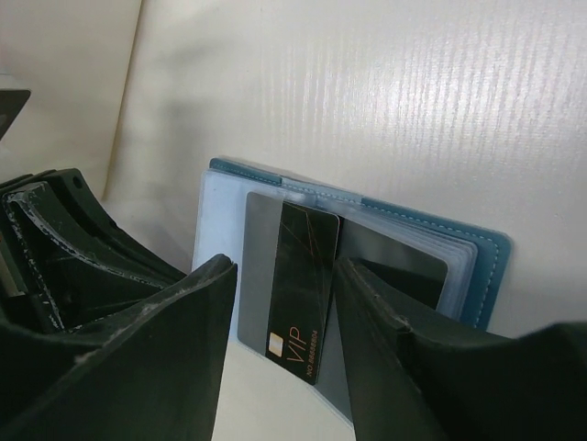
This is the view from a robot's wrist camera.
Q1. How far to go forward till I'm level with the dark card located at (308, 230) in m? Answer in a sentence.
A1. To be level with the dark card located at (308, 230), the gripper must still advance 0.018 metres.

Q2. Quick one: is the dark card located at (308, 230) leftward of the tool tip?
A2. No.

